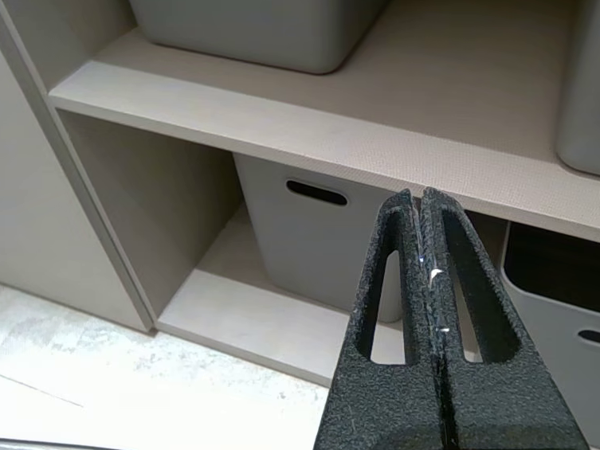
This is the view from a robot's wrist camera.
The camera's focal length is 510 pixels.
(1) depth of point (288, 328)
Use cm. Round it. Spell it out.
Solution: eighty-one centimetres
(2) Point (78, 426) — depth? Use cm. Round it. Spell it out.
Solution: seventy-eight centimetres
(3) Nearer to camera: point (526, 1), or point (211, 309)?
Solution: point (526, 1)
(4) Order point (221, 221) and point (530, 206) by distance to the camera: which is closest?
Solution: point (530, 206)
(5) Where along the depth axis is point (164, 197), counting from the camera? Use cm. Round it. Spell it out.
Solution: seventy-six centimetres
